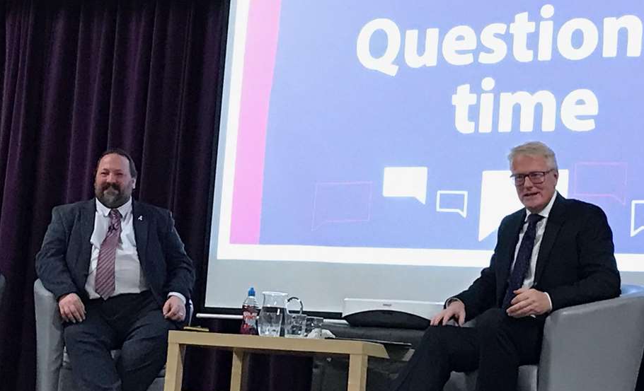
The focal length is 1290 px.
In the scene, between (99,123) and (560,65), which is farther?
(99,123)

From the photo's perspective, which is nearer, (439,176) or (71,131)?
(439,176)

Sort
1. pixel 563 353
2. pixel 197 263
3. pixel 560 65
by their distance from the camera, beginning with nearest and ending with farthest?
pixel 563 353, pixel 560 65, pixel 197 263

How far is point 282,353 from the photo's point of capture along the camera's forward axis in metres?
4.01

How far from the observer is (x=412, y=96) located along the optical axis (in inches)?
175

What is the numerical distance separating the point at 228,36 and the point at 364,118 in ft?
2.10

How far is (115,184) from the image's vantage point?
4.53 meters

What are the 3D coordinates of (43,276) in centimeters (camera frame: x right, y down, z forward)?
(-97, 28, 442)

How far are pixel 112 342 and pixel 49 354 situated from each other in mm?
220

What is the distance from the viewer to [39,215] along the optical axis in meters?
5.45

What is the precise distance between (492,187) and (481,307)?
1.56 feet

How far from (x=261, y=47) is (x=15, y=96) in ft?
4.64

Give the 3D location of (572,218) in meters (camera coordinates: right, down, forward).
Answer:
(0.72, 0.07, 3.79)

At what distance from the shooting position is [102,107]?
544 centimetres

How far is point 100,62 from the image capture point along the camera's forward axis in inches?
214

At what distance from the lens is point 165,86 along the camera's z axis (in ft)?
17.4

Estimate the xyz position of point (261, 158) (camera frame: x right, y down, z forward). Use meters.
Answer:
(-0.22, -0.13, 4.67)

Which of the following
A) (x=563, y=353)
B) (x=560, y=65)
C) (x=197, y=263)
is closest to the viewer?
(x=563, y=353)

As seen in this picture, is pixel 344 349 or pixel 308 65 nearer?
pixel 344 349

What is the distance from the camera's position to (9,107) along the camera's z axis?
5.59 meters

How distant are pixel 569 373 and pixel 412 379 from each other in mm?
430

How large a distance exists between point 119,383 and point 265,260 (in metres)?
0.70

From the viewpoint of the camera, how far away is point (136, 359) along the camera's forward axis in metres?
4.28
